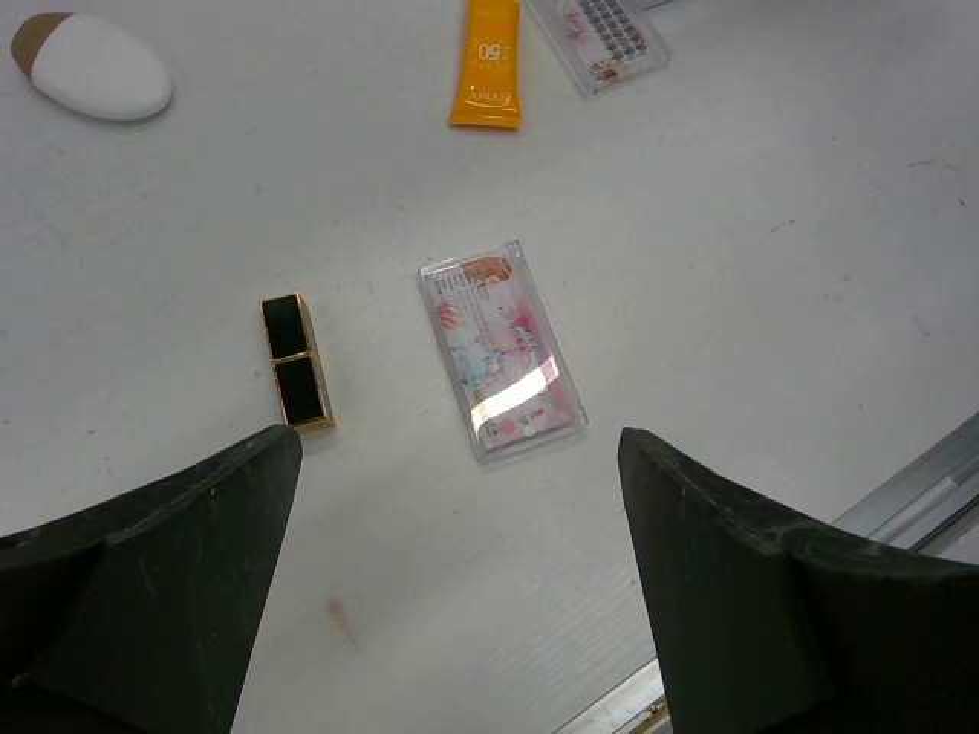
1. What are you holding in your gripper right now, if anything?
Nothing; the gripper is open.
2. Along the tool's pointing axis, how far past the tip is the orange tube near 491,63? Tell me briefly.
About 0.313 metres.
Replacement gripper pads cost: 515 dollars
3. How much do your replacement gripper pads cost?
515 dollars
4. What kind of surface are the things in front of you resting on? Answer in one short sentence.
They are resting on a flat, whitish surface with some marks and scuffs.
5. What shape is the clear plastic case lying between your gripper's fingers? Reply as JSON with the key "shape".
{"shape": "rectangular"}
